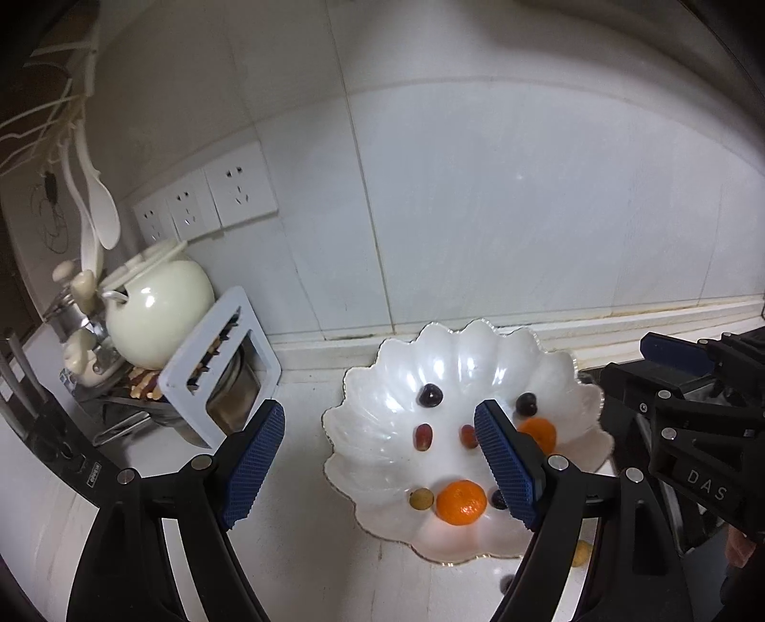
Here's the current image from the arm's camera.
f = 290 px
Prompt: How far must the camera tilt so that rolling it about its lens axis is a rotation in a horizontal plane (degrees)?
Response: 57

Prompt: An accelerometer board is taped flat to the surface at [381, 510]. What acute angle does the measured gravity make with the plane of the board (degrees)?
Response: 36

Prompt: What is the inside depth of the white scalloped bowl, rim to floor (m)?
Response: 0.060

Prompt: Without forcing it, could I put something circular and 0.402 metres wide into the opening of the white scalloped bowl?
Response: no

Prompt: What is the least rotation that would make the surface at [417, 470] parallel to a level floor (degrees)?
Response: 7

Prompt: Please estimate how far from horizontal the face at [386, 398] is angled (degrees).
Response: 49

